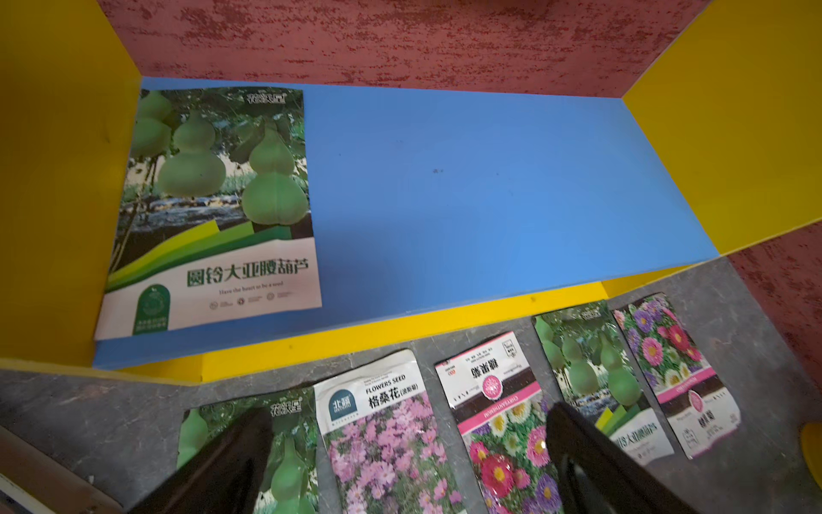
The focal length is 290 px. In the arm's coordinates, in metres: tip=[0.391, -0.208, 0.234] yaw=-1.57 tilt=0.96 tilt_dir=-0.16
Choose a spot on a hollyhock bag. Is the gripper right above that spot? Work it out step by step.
Hollyhock bag: at (375, 414)
Spot straight below the gripper: (361, 414)
Error right in the image ~ 0.013 m
Error up in the image ~ -0.001 m
Image right, in the arm's axes = (cos(yaw), sin(yaw)) = (cos(-1.57), sin(-1.57)) = (0.001, -1.000)
Image up, in the arm's axes = (-sin(yaw), cos(yaw)) = (1.000, 0.001)
Move = error right * image right + error up * image up = 0.013 * (0.001, -1.000) + (-0.001) * (1.000, 0.001) = (-0.001, -0.013) m
Goal = tip + move = (0.391, -0.208) + (-0.001, -0.013) = (0.390, -0.221) m
Distance to move = sqrt((-0.001)**2 + (-0.013)**2) = 0.013 m
Lined up (within 0.02 m)? 0.013 < 0.02, so yes
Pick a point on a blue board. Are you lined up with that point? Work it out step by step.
Blue board: at (480, 197)
Spot straight below the gripper: (361, 414)
Error right in the image ~ 0.079 m
Error up in the image ~ 0.151 m
Image right, in the arm's axes = (cos(yaw), sin(yaw)) = (cos(-1.57), sin(-1.57)) = (0.001, -1.000)
Image up, in the arm's axes = (-sin(yaw), cos(yaw)) = (1.000, 0.001)
Move = error right * image right + error up * image up = 0.079 * (0.001, -1.000) + 0.151 * (1.000, 0.001) = (0.151, -0.079) m
Goal = tip + move = (0.391, -0.208) + (0.151, -0.079) = (0.542, -0.287) m
Distance to move = sqrt(0.151**2 + (-0.079)**2) = 0.170 m
Lined up (within 0.02 m)? 0.170 >= 0.02, so no
